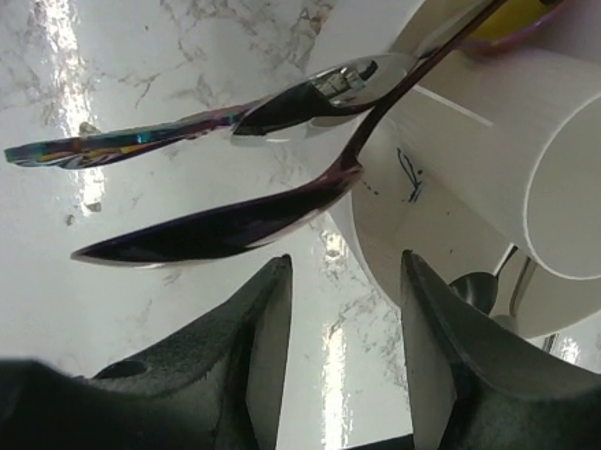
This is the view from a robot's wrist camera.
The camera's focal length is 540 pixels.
Of the spot at 115,311 and the spot at 26,56, the more remote from the camera is the spot at 115,311.
The distance between the lens and the spot at 41,43 is 21 cm.
Of the spot at 422,287 and the spot at 349,266, the one with the larger depth is the spot at 349,266.
The spot at 527,285 has a depth from the camera of 21 cm.
The vector from the spot at 26,56 to the spot at 115,311 has a length of 12 cm.
The spot at 359,357 sits 31 cm from the camera.
distance from the spot at 41,43 to the spot at 527,285 is roughly 21 cm
